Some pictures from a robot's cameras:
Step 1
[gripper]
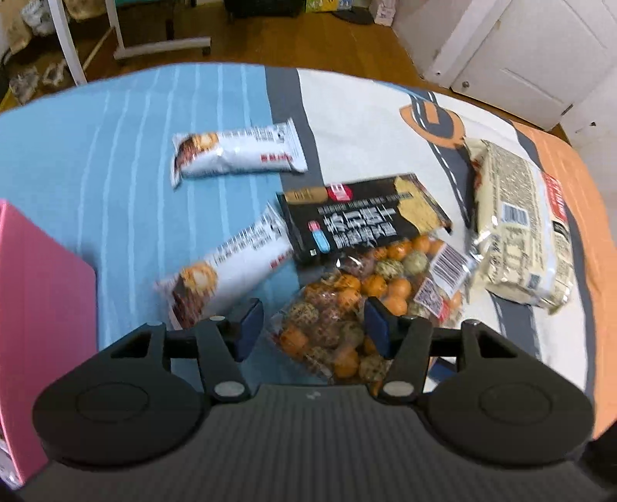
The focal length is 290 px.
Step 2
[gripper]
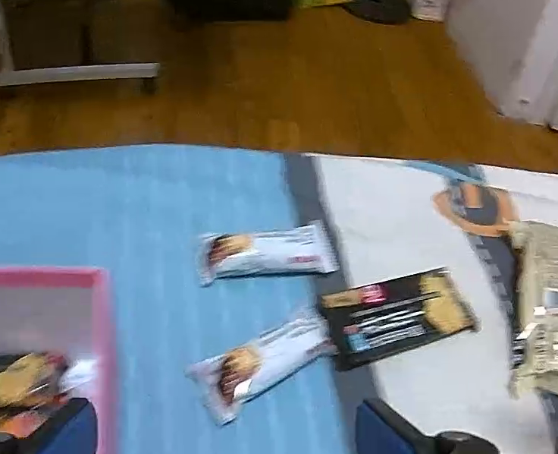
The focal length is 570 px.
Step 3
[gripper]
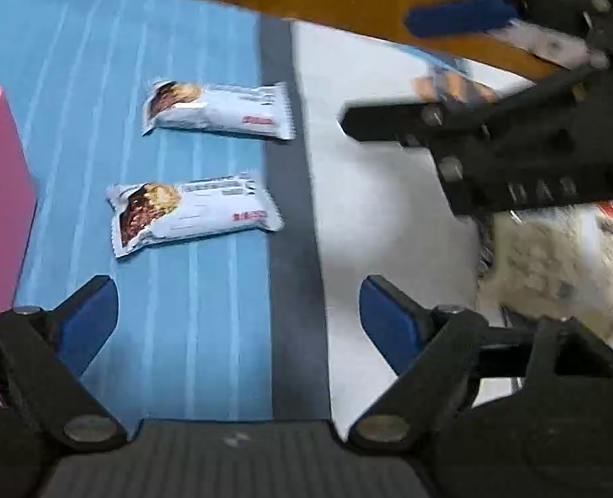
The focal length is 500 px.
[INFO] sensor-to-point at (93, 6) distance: 35.9 cm
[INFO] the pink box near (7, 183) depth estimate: 21.1 cm
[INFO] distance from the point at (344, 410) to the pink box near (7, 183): 22.1 cm
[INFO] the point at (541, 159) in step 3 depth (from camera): 12.7 cm
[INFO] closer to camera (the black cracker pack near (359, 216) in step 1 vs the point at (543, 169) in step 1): the black cracker pack near (359, 216) in step 1
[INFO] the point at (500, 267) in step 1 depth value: 19.6 cm
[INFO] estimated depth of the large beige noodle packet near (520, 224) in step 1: 20.5 cm
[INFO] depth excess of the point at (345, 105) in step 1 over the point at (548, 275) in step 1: 7.1 cm
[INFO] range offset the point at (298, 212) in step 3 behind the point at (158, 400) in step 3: 7.2 cm
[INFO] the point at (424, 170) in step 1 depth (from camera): 25.0 cm
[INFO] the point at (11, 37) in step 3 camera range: 32.2 cm
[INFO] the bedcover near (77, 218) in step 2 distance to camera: 45.5 cm
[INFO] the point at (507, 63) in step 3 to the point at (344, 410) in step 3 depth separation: 93.8 cm
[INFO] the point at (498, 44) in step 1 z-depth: 78.1 cm
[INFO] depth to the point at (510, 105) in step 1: 110.3 cm
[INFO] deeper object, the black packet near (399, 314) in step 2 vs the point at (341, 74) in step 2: the point at (341, 74) in step 2
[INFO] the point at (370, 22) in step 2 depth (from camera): 163.6 cm
